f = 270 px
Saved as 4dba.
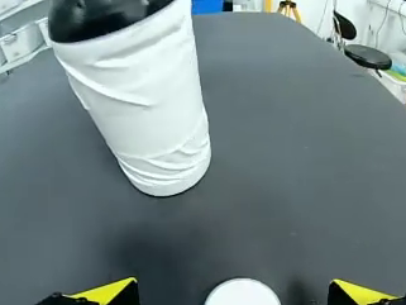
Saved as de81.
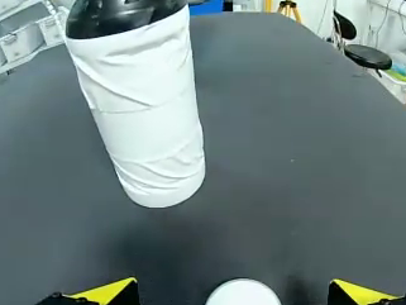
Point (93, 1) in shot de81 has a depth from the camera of 9cm.
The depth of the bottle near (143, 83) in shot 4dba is 11cm.
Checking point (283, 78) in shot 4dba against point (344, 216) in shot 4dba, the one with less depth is point (344, 216) in shot 4dba.
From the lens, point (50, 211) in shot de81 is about 19cm away.
